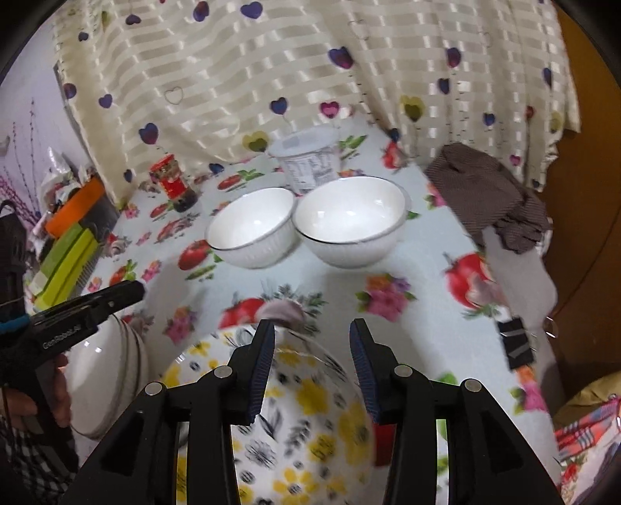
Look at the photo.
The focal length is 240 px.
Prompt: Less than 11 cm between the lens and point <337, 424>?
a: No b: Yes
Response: a

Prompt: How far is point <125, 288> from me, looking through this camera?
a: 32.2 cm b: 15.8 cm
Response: b

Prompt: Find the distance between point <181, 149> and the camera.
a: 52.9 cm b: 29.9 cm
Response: a

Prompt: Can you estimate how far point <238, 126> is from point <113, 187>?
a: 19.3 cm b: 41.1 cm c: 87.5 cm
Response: b

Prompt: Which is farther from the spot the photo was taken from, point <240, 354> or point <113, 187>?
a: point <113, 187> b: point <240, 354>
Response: a

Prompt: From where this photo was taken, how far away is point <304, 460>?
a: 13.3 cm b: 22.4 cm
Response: a

